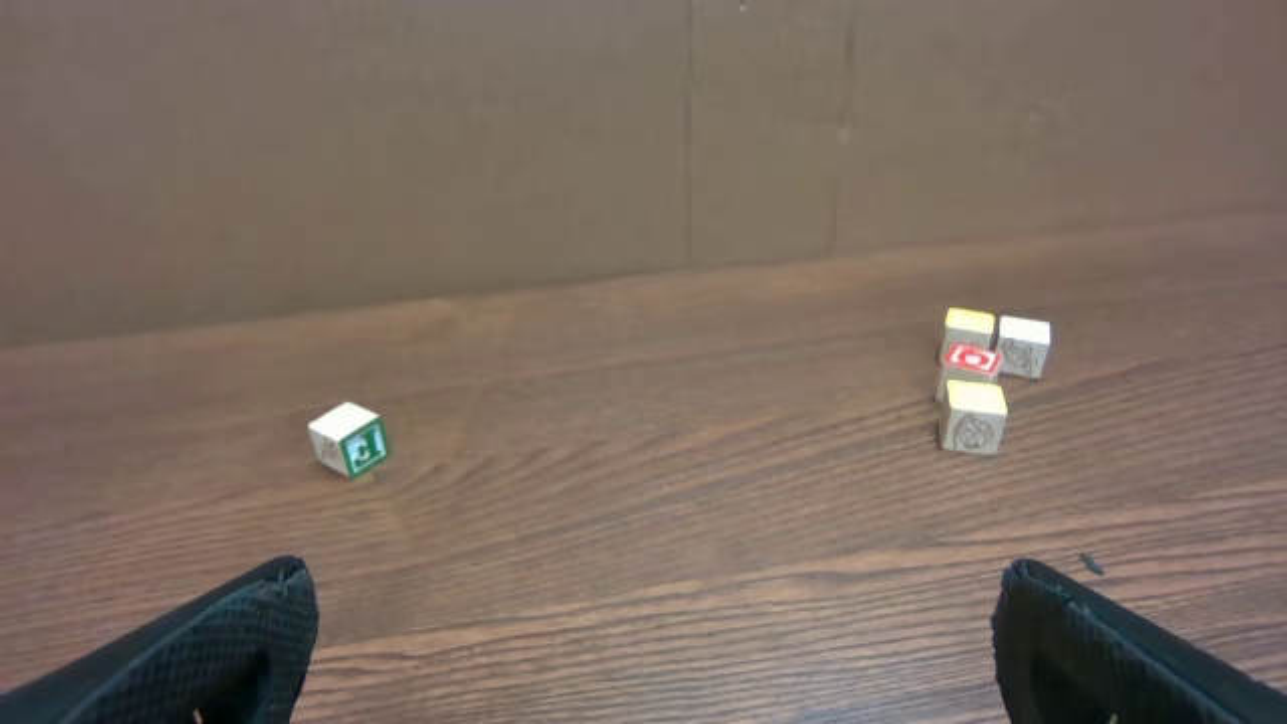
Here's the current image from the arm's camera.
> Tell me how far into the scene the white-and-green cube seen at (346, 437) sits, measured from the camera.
0.368 m.
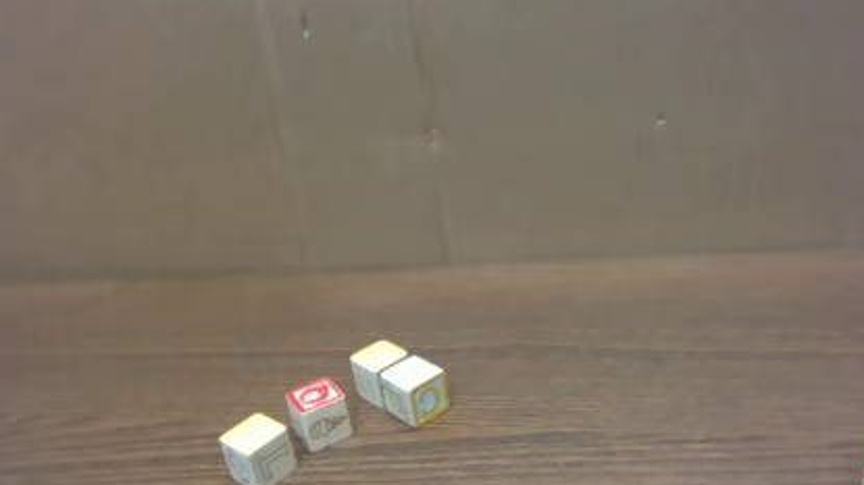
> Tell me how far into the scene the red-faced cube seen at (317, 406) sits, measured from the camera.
0.414 m.
